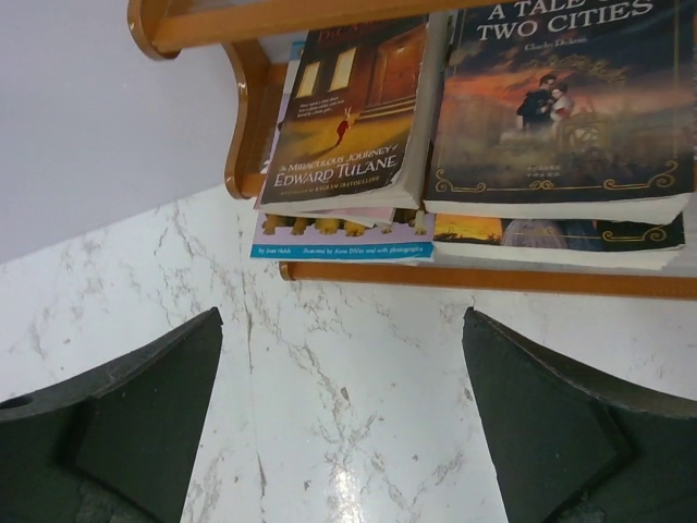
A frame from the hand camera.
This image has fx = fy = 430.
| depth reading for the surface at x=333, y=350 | 48 cm. |
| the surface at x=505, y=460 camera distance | 11 cm. |
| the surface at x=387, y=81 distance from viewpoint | 32 cm. |
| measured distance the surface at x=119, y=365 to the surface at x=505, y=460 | 10 cm. |
